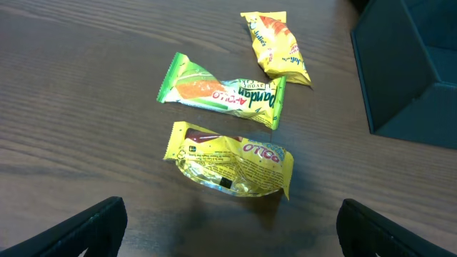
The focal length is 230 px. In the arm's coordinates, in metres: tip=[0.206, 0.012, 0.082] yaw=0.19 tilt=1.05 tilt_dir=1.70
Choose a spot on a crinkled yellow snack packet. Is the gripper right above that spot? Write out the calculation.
Crinkled yellow snack packet: at (232, 160)
Going straight down, the gripper lands at: (215, 243)
Gap right in the image ~ 0.010 m
Gap up in the image ~ 0.058 m
Image right, in the arm's axes = (cos(yaw), sin(yaw)) = (cos(0.19), sin(0.19)) = (0.982, 0.189)
Image up, in the arm's axes = (-sin(yaw), cos(yaw)) = (-0.189, 0.982)
Move = gap right * image right + gap up * image up = 0.010 * (0.982, 0.189) + 0.058 * (-0.189, 0.982) = (-0.001, 0.059) m
Target = tip + move = (0.206, 0.012) + (-0.001, 0.059) = (0.205, 0.071) m
Distance to move = sqrt((-0.001)**2 + 0.059**2) = 0.059 m
Lined up (within 0.02 m)? 0.059 >= 0.02, so no
